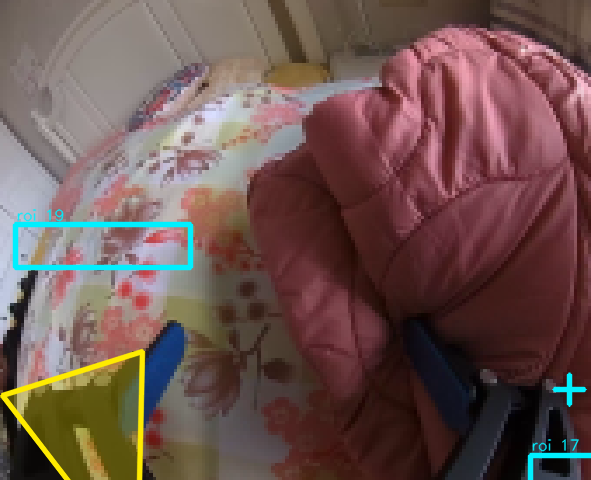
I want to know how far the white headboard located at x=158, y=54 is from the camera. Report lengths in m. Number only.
0.781
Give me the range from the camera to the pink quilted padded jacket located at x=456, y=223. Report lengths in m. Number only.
0.084
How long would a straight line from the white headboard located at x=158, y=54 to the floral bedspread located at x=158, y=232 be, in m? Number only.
1.048
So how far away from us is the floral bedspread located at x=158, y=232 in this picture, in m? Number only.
0.222
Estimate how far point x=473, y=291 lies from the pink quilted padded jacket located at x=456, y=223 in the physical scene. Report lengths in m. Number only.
0.028
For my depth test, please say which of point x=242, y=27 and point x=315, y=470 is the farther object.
point x=242, y=27
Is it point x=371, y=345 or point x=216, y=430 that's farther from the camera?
point x=216, y=430
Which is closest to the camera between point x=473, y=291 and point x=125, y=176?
point x=473, y=291
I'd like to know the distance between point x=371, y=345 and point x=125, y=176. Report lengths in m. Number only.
0.325
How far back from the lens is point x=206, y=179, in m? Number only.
0.258
